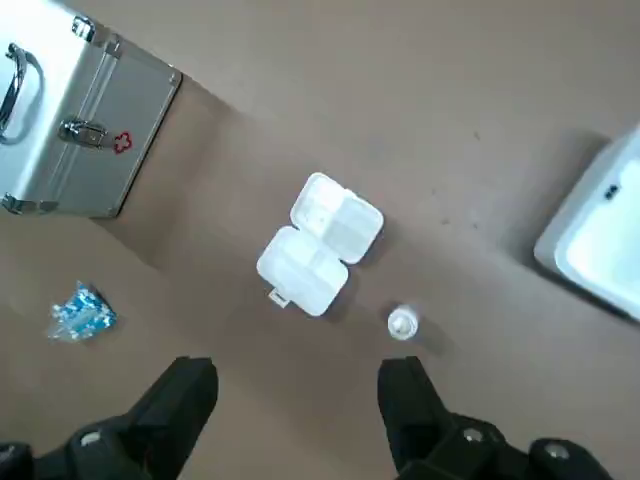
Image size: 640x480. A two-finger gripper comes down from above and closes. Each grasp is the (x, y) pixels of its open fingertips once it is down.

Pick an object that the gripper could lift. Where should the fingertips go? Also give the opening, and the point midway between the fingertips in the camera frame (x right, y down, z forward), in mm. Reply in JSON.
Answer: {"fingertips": [[385, 307], [425, 331]], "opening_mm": 53, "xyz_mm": [96, 88, 453]}

